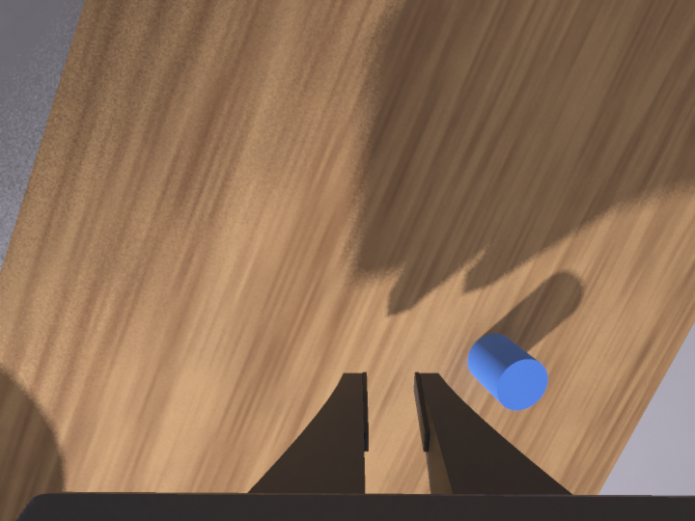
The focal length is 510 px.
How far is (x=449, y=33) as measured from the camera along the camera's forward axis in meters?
0.148

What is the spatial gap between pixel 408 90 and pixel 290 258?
6.1cm

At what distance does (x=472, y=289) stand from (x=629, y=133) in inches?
2.94

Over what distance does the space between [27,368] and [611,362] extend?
20.0 centimetres

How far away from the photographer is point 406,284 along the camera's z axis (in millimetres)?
167

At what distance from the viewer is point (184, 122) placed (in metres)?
0.138

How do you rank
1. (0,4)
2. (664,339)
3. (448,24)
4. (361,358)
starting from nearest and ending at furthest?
1. (0,4)
2. (448,24)
3. (361,358)
4. (664,339)

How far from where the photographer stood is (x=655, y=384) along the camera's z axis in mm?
206

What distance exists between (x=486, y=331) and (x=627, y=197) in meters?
0.068

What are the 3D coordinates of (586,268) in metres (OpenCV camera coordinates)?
(0.085, 0.003, 0.182)

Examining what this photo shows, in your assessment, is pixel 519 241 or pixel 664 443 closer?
pixel 519 241

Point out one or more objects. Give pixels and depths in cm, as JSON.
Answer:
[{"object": "cap", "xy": [507, 371], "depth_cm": 16.0}]

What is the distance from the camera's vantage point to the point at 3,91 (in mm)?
127

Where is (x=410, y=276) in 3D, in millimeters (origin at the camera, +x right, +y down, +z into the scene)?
(21, 5, 166)

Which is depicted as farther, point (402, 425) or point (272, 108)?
point (402, 425)

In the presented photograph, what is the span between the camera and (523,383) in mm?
163

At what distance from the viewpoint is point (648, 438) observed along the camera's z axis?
0.214 metres

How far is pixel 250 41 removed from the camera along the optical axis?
5.37 inches
